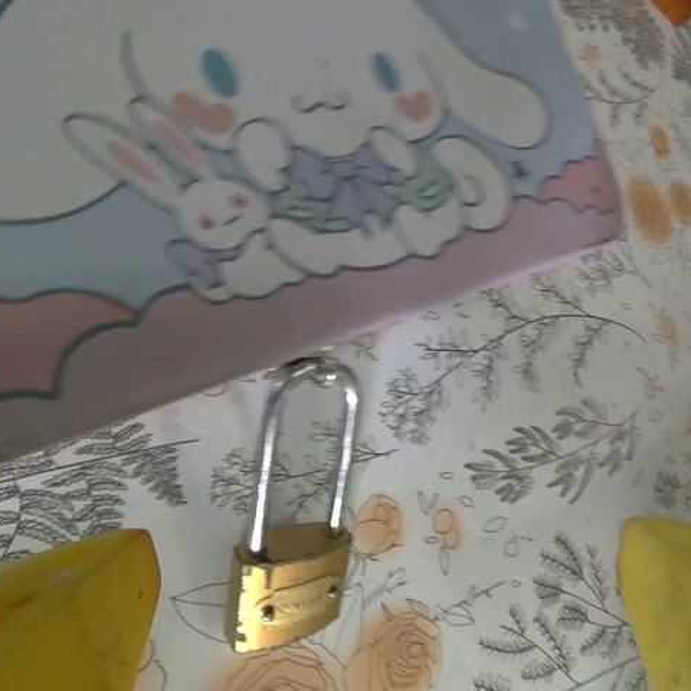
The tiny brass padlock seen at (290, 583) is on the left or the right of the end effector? left
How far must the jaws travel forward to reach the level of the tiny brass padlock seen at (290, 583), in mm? 24mm
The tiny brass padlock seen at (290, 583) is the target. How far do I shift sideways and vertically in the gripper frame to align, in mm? left: 22mm; down: 35mm
